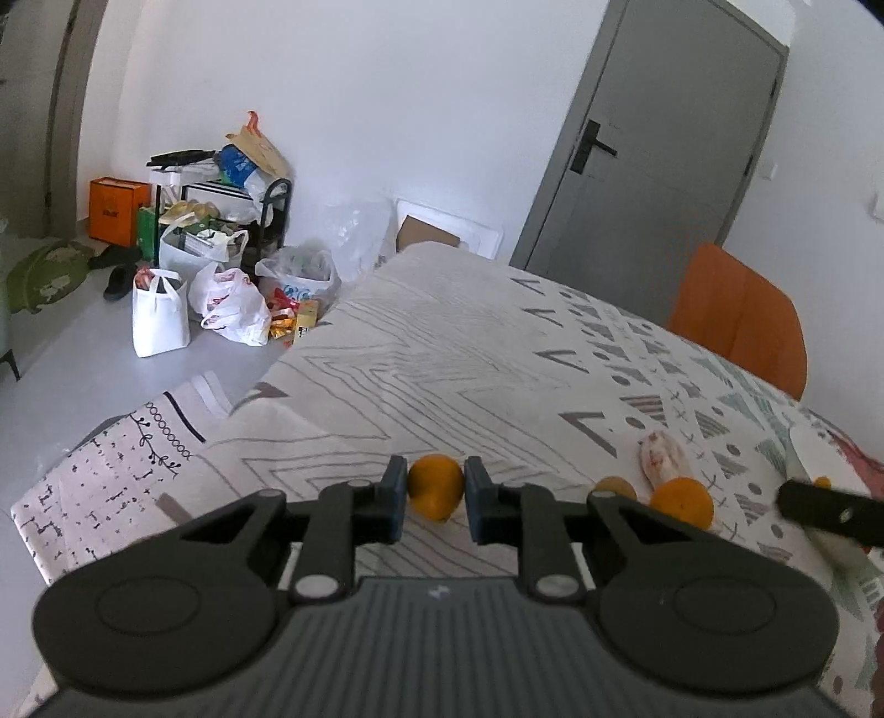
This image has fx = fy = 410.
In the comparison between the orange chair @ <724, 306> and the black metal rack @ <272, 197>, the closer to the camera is the orange chair.
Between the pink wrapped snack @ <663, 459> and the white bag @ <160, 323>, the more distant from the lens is the white bag.
